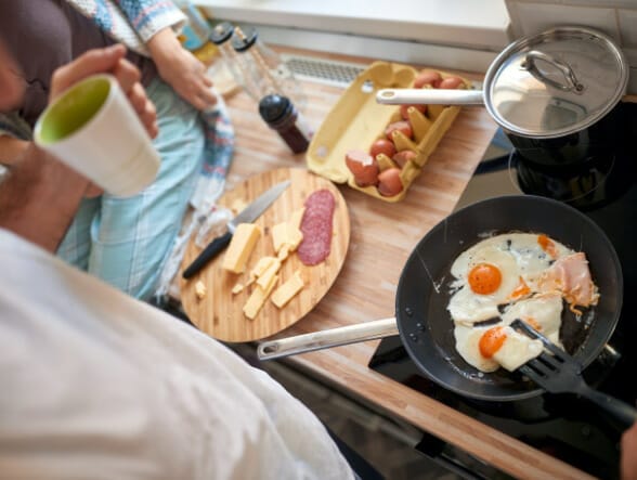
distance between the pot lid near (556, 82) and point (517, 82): 0.046 m
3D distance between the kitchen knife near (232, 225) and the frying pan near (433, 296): 0.330 m
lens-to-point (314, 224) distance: 1.111 m
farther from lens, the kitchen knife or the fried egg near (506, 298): The kitchen knife
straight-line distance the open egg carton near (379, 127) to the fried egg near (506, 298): 0.360 m
